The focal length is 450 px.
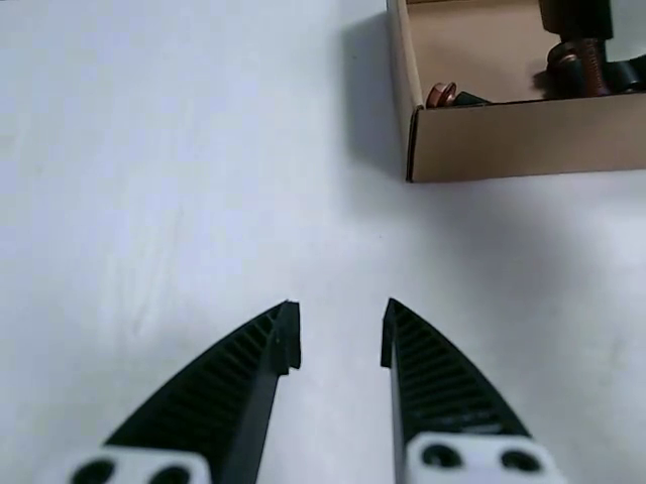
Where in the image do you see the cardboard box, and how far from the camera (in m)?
(525, 141), 0.210 m

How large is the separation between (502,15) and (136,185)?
0.25 metres

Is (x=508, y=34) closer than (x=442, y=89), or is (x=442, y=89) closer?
(x=442, y=89)

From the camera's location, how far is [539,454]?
7.3 cm

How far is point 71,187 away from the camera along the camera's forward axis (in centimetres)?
25.7

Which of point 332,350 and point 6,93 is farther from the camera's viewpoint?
point 6,93

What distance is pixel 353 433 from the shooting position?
0.18m

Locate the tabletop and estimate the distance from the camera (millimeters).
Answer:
(152, 151), 266 millimeters

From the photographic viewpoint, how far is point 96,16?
34.3cm

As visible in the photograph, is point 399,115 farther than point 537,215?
Yes

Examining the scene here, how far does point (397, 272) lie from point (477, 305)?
38 mm

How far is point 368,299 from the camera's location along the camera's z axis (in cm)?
20.5

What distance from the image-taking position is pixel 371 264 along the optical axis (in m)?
0.21

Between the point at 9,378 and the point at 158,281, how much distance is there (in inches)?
2.94

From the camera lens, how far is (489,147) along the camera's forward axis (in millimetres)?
213

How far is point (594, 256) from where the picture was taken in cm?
20.7

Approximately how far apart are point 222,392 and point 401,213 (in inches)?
6.07

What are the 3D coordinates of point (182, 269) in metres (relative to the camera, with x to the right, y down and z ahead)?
(-0.069, 0.014, 0.222)

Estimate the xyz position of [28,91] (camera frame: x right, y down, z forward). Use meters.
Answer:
(-0.198, -0.101, 0.306)
